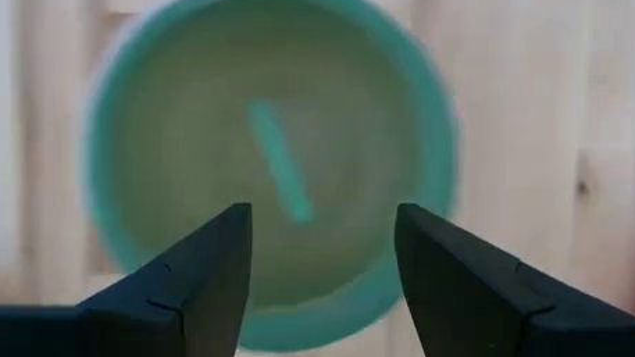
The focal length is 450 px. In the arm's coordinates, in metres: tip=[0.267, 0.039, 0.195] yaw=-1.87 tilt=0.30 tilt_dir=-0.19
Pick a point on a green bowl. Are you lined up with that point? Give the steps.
Green bowl: at (274, 160)
Where the gripper would land: (306, 166)
Error right in the picture ≈ -0.020 m
Error up in the picture ≈ 0.004 m
Picture right, in the arm's axes = (cos(yaw), sin(yaw)) = (cos(-1.87), sin(-1.87)) = (-0.295, -0.956)
Picture up, in the arm's axes = (-sin(yaw), cos(yaw)) = (0.956, -0.295)
Move = error right × picture right + error up × picture up = -0.020 × (-0.295, -0.956) + 0.004 × (0.956, -0.295) = (0.010, 0.018) m
Target = tip + move = (0.267, 0.039) + (0.010, 0.018) = (0.277, 0.057) m
Length of the move = √(0.010² + 0.018²) = 0.021 m
Lined up (within 0.02 m)? 0.021 ≥ 0.02, so no
